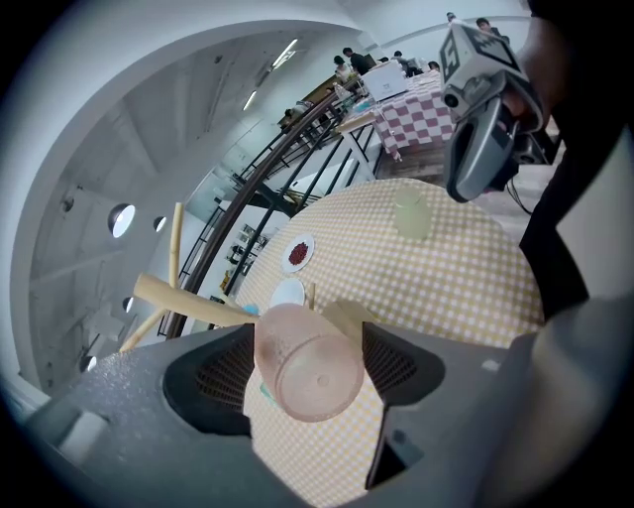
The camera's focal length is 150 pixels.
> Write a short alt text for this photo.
A gripper's wide-angle view of a pink cup above a round table with a checked tablecloth.
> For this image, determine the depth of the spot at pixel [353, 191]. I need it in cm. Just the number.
51.2
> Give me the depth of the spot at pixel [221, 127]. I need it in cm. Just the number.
412.1
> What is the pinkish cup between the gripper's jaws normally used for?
Holding drinks
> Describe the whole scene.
A fisheye camera looks past a gripper with dark jaws at a pinkish cup and a round table covered in a yellow and white checked cloth. A greenish cup and a small white plate of dark red items are on the table, and a second handheld device is at the upper right. Behind are a railing, people in the distance and another table with a checked cloth.
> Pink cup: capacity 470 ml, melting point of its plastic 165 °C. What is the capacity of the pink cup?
470 ml
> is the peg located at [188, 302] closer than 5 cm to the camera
no
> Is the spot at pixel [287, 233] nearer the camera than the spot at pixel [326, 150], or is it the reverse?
spot at pixel [287, 233]
